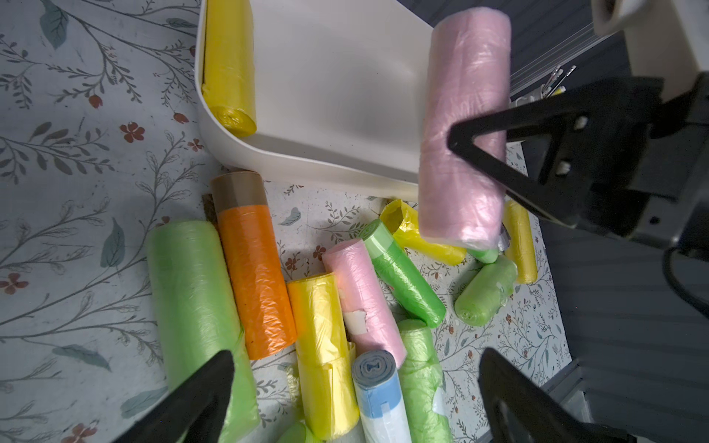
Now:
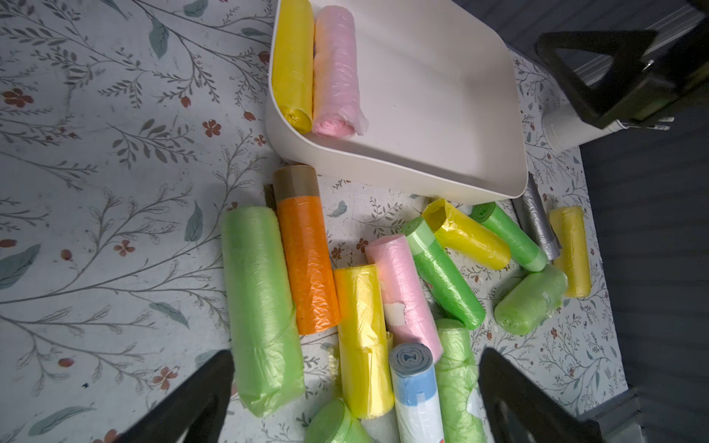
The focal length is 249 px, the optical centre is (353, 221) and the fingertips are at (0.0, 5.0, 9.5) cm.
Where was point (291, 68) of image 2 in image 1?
[225, 64]
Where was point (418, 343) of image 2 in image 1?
[381, 350]
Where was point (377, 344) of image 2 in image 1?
[338, 358]
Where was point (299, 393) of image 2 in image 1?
[253, 425]
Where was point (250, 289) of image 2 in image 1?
[185, 317]
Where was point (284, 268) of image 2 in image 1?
[228, 287]
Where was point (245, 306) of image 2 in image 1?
[180, 337]
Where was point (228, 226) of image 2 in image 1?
[154, 246]
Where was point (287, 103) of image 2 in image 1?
[222, 103]
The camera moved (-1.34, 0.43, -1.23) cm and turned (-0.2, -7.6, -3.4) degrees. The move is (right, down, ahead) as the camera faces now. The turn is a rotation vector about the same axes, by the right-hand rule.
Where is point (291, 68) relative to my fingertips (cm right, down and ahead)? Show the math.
Same point in image 1: (225, 64)
Lens distortion: small
With the camera's turn undone = (225, 64) rotated by (0.2, 7.6, 3.4) degrees = (273, 65)
Disparity in x = 273 - 291 = -18 px
Pixels from centre = 273 - 353 = -80 px
Depth = (focal length * move right - pixels from centre * move ahead) / disparity = (249 * (-1.34) - (-80) * (-1.23)) / (-18) = (-333.66 - 98.4) / (-18) = -432.06 / (-18) = 24.0 cm
Right of the camera ≈ -6.0 cm
Down from the camera ≈ -13.8 cm
From the fingertips = (right, down, depth) - fingertips = (-6.0, -13.8, 24.0) - (0.0, 5.0, 9.5) = (-6.0, -18.8, 14.5) cm
Is that point where the fingertips would close? no
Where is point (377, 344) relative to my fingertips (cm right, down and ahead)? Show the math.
Same point in image 1: (338, 358)
Lens distortion: small
With the camera's turn undone = (338, 358) rotated by (0.2, 7.6, 3.4) degrees = (363, 357)
Disparity in x = 363 - 377 = -14 px
Pixels from centre = 363 - 353 = 10 px
Depth = (focal length * move right - pixels from centre * move ahead) / disparity = (249 * (-1.34) - 10 * (-1.23)) / (-14) = (-333.66 - (-12.3)) / (-14) = -321.36 / (-14) = 23.0 cm
Right of the camera ≈ 2.2 cm
Down from the camera ≈ 10.7 cm
From the fingertips = (right, down, depth) - fingertips = (2.2, 10.7, 23.0) - (0.0, 5.0, 9.5) = (2.2, 5.7, 13.5) cm
Is that point where the fingertips would close? no
